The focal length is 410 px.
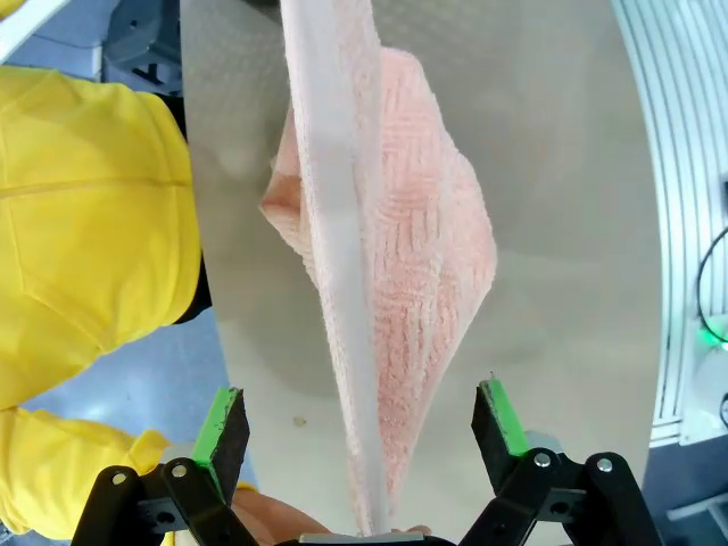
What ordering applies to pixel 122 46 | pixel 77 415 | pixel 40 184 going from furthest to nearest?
pixel 77 415 > pixel 122 46 > pixel 40 184

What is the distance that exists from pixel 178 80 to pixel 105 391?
1611 mm

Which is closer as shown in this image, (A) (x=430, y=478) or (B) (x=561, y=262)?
(B) (x=561, y=262)

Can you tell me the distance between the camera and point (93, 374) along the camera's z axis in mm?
1863

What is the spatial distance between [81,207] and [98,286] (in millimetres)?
91

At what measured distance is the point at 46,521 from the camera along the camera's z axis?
0.747 feet

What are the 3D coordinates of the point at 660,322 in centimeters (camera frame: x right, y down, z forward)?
(37.1, 5.4, 42.1)

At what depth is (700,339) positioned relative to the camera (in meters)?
0.526

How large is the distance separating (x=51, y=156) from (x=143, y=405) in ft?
5.952

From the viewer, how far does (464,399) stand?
497 millimetres

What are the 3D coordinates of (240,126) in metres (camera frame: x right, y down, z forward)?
(-0.162, -0.201, 0.504)

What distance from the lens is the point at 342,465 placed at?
55.6 centimetres

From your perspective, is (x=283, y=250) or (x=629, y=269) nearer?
(x=629, y=269)

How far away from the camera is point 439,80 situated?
43.8cm

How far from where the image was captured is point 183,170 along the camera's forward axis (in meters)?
0.541

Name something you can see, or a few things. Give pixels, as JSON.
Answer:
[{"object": "smooth border band", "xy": [340, 249]}]

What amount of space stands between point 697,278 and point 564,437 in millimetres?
351

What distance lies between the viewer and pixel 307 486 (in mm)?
577
